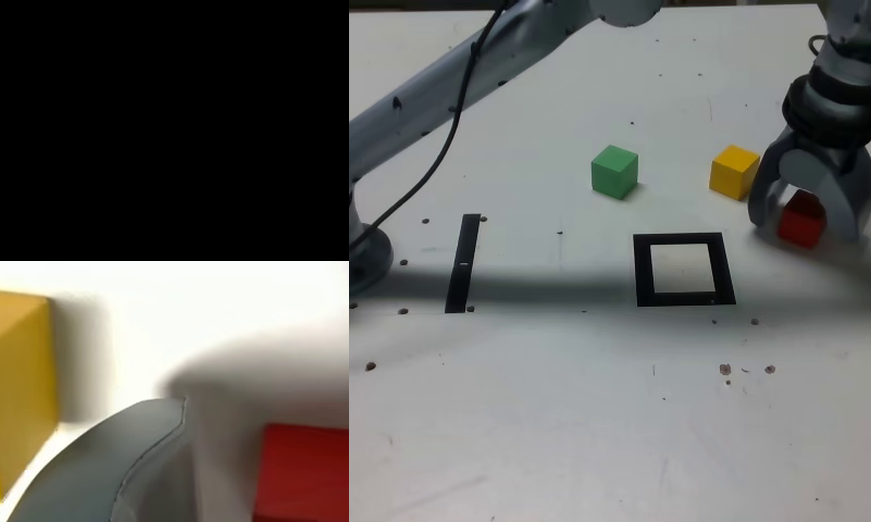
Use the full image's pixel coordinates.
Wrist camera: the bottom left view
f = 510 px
relative depth the surface at x=89, y=355 wrt the surface at x=298, y=495	3.2 centimeters
relative depth the surface at x=224, y=374 wrt the red cube at x=337, y=515	3.1 centimeters
relative depth the surface at x=25, y=474 wrt the surface at x=113, y=366	2.7 centimeters
relative depth the surface at x=238, y=339 wrt the surface at x=276, y=513	2.5 centimeters
distance the red cube at x=337, y=515 to the surface at x=276, y=513	1.4 centimeters
point-to-point distance the surface at x=298, y=495–the surface at x=25, y=474	10.0 centimeters
distance from the surface at x=224, y=374 to the surface at x=238, y=339	1.1 centimeters
